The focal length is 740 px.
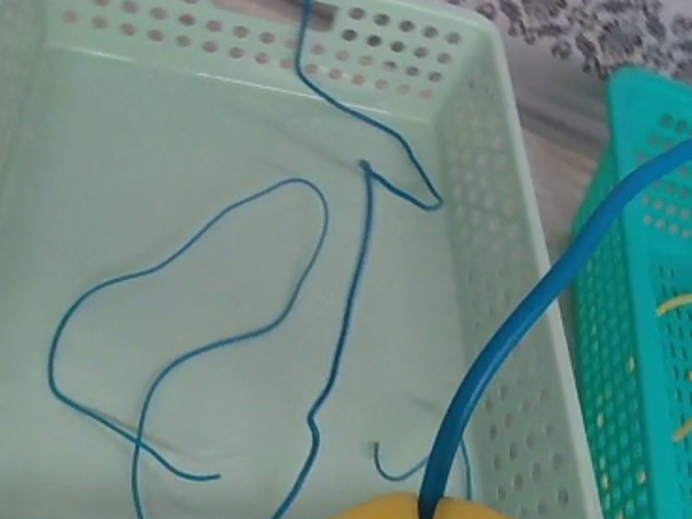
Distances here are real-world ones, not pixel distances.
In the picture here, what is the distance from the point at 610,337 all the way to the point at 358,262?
0.458 feet

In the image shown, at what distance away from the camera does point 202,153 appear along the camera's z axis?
16.44 inches

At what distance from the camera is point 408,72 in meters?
0.45

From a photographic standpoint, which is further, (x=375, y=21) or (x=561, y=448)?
(x=375, y=21)

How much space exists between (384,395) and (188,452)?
98mm

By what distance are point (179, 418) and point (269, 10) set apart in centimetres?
22.6

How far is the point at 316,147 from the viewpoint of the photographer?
445 mm

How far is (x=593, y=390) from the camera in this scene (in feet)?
1.15

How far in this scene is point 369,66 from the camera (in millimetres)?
447

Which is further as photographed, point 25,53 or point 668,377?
point 668,377

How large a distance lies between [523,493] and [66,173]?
0.27m

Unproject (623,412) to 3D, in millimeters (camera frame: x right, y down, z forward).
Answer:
(121, 67, 312)

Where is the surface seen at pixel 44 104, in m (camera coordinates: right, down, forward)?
(-0.157, -0.081, 0.404)

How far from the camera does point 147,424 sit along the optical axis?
33.0 centimetres

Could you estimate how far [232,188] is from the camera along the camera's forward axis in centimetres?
41.1

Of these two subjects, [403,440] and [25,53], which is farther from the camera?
[25,53]

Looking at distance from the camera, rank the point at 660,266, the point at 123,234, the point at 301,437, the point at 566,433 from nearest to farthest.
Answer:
the point at 566,433, the point at 301,437, the point at 123,234, the point at 660,266

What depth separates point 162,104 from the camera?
428 millimetres

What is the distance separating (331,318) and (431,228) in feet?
0.30

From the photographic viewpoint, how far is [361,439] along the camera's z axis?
0.35m

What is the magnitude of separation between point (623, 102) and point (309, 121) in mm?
183

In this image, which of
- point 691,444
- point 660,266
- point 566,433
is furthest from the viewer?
point 660,266

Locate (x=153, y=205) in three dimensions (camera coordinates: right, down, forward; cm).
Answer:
(-9.8, -2.7, 39.1)
